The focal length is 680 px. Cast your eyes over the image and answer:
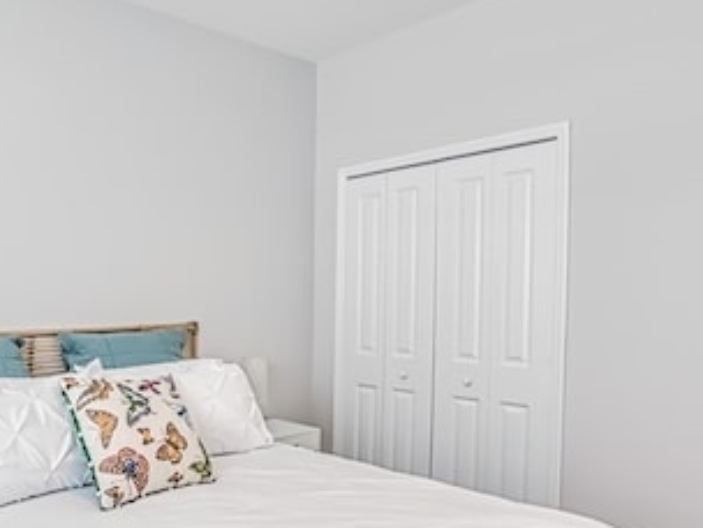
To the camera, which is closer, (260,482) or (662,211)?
(260,482)

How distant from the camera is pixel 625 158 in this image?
3114 mm

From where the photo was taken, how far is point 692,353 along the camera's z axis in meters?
2.92

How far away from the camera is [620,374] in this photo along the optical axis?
3070mm

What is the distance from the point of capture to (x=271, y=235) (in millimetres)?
3890

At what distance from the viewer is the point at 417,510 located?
1.98 metres

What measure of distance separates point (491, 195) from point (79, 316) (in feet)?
6.54

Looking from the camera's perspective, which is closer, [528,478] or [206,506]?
[206,506]

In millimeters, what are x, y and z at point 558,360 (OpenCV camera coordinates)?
(872, 433, 3219)

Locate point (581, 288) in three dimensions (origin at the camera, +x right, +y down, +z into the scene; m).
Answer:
(0.94, 0.12, 3.19)

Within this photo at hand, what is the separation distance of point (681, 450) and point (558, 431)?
17.9 inches

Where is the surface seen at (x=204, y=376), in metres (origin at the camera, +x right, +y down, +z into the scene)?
(-0.58, 0.44, 2.62)

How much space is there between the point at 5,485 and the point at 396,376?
2.32 m

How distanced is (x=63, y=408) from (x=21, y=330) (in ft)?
2.47

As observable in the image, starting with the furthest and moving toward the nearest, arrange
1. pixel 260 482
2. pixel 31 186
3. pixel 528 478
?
pixel 528 478, pixel 31 186, pixel 260 482

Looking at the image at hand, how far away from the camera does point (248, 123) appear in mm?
3777

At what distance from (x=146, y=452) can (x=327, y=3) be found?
2.34m

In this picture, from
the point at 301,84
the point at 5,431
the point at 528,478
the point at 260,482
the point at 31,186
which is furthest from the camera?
the point at 301,84

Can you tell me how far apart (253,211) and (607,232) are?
5.60 feet

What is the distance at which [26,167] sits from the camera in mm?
2713

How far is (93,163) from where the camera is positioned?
9.75 feet

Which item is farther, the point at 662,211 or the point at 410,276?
the point at 410,276

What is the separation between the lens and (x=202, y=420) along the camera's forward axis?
98.3 inches
